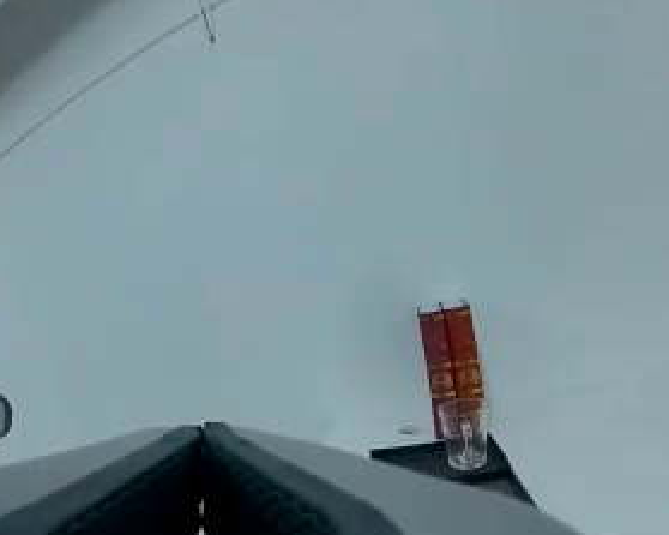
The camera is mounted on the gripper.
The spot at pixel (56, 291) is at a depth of 1164mm.
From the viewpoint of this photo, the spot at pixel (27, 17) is 1259mm away.
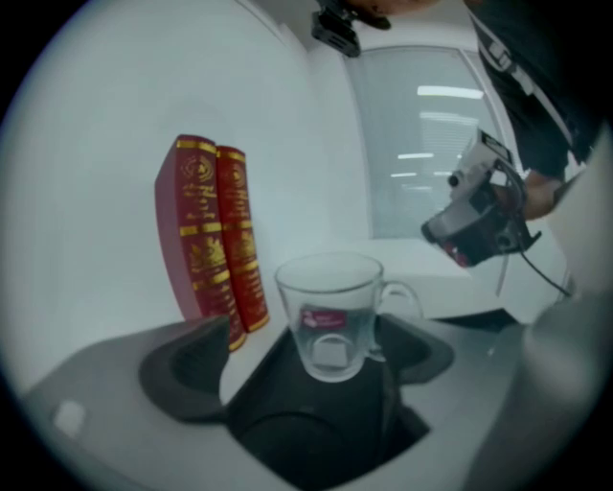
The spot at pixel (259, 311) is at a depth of 202mm.
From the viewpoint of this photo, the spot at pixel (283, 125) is 514mm away.
